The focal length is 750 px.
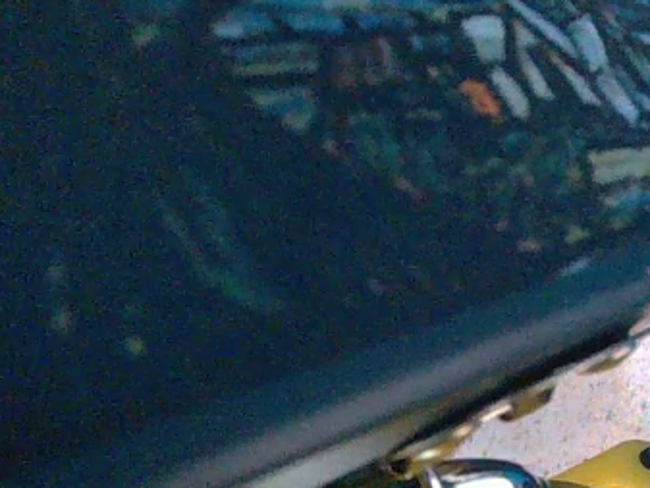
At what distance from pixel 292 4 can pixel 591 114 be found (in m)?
0.026

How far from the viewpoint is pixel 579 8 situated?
66mm

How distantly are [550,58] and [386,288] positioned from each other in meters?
0.027

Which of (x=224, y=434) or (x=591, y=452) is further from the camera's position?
(x=591, y=452)

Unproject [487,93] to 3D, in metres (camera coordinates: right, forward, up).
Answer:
(0.013, 0.059, 0.012)

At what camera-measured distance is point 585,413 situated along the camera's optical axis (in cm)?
27.9

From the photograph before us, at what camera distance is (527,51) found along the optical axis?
2.44 inches

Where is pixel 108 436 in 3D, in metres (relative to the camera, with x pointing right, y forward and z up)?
(-0.012, 0.043, -0.011)

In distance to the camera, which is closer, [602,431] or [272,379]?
[272,379]

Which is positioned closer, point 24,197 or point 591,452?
point 24,197

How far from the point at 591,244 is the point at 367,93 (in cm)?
2.0

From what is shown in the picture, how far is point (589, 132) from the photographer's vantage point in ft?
0.196

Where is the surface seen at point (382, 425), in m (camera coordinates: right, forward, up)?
(0.004, 0.050, -0.012)

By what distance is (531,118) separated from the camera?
5.9 centimetres

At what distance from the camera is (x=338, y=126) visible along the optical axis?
5.4 centimetres

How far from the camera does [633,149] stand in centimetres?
6.0

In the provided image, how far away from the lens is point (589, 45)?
6.4 cm

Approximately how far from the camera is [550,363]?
0.060 metres

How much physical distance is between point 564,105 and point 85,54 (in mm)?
36

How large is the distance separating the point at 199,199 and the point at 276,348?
11mm
